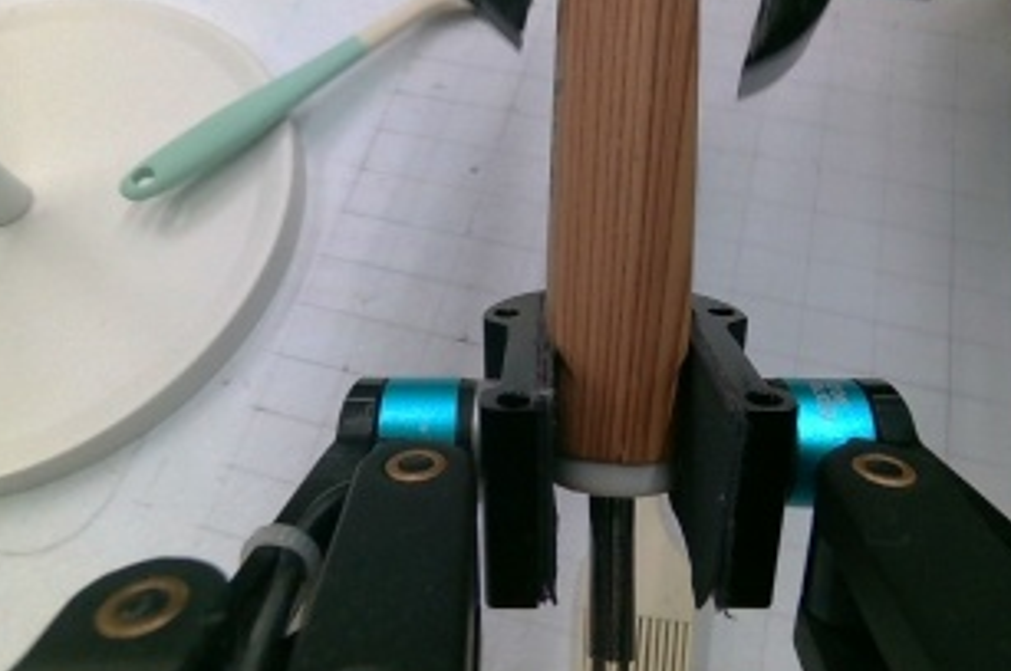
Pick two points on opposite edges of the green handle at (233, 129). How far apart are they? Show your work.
True size ≈ 10.5 cm
Edge pixels: (123, 195), (366, 50)
Size in the image = √((366 − 123)² + (195 − 50)²) = 283 px
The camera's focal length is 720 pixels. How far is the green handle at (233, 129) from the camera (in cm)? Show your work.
Distance = focal length × true size ÷ size in the image = 720 × 10.5 ÷ 283 = 26.7 cm
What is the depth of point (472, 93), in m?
0.284
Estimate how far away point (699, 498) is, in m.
0.087
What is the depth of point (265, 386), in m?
0.235
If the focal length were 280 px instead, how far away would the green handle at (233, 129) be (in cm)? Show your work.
Distance = focal length × true size ÷ size in the image = 280 × 10.5 ÷ 283 = 10.4 cm
